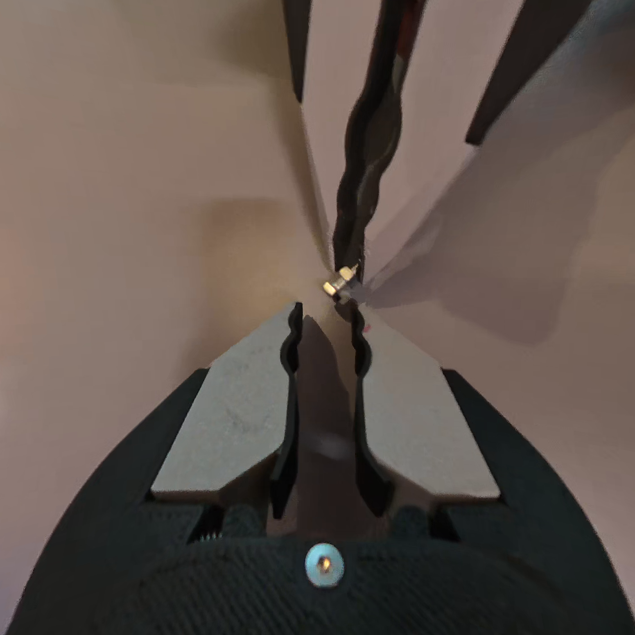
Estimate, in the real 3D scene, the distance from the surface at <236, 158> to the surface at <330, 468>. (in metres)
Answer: ~0.17 metres
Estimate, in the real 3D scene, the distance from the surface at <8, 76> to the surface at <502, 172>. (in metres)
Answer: ~0.33 metres
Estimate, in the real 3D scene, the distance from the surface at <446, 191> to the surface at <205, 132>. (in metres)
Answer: ~0.14 metres
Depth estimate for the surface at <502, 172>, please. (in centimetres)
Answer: Estimated at 16 centimetres.
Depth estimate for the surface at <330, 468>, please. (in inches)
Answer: Around 6 inches.
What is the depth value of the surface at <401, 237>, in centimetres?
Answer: 13 centimetres or so.
